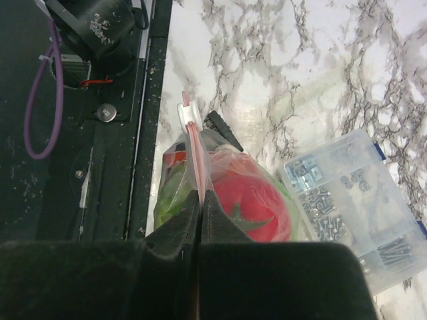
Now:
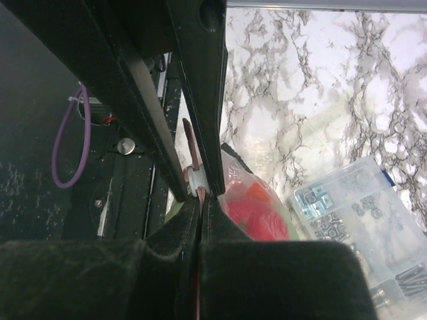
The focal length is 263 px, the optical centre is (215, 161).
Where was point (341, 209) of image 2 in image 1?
[330, 182]
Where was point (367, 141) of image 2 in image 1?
[361, 111]
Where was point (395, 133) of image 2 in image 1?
[390, 103]
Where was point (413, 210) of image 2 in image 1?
[400, 183]
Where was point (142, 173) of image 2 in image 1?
[125, 142]
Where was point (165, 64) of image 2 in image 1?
[147, 20]
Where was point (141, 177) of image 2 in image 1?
[124, 147]
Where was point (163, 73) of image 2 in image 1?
[146, 30]
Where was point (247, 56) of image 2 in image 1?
[240, 13]
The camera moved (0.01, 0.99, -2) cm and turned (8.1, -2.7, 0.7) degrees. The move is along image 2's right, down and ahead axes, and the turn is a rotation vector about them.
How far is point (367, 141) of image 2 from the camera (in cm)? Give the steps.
Match in image 1: (361, 111)
Lens distortion: small
Corrected for the turn = (361, 111) rotated by (-8.1, 2.7, -0.7) degrees = (375, 146)
Disparity in x = 375 − 367 = 8 px, too small to triangulate
Depth ≈ 43.3 cm
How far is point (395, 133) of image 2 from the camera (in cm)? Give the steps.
Match in image 1: (390, 103)
Lens distortion: small
Corrected for the turn = (390, 103) rotated by (-8.1, 2.7, -0.7) degrees = (404, 138)
Disparity in x = 404 − 395 = 9 px, too small to triangulate
Depth ≈ 43.6 cm
